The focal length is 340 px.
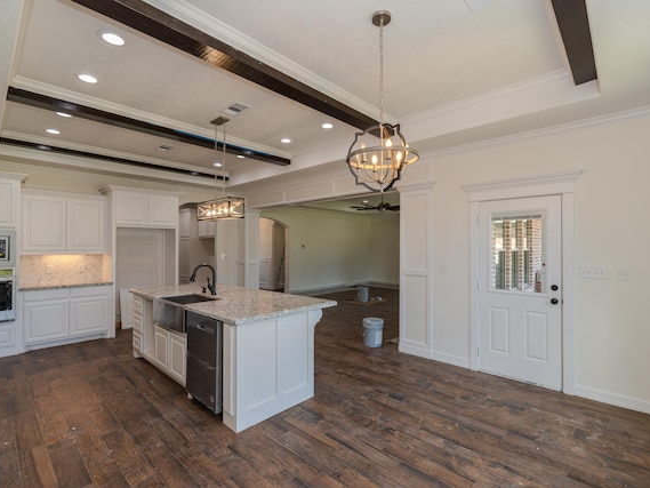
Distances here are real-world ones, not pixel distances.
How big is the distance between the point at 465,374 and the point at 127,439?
11.2 feet

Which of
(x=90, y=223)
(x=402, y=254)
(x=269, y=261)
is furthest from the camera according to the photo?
(x=269, y=261)

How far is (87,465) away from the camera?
7.85 ft

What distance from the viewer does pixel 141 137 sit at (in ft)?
15.4

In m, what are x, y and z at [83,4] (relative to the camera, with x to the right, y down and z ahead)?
(-1.31, -1.30, 1.89)

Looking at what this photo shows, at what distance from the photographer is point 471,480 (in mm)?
2161

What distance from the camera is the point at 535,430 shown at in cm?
272

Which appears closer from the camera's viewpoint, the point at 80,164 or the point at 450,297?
the point at 450,297

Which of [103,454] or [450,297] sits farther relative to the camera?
[450,297]

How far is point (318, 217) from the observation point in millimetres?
11216

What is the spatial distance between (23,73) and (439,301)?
4.84 m

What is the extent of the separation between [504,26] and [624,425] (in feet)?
10.9

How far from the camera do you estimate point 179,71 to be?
117 inches

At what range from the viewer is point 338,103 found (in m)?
3.26

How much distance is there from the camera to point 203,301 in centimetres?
390

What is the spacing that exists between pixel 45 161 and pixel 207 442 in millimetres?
4935

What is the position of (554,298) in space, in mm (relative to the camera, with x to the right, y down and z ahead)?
(2391, 571, 3462)

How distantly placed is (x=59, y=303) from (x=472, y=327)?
229 inches

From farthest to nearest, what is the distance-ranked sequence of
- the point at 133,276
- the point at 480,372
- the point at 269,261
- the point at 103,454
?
the point at 269,261 > the point at 133,276 > the point at 480,372 > the point at 103,454

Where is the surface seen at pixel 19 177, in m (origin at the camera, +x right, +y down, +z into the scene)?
(-4.14, -0.90, 4.77)

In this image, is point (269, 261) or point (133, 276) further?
point (269, 261)

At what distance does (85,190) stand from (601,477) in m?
7.35

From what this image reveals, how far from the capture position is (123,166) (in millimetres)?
5841
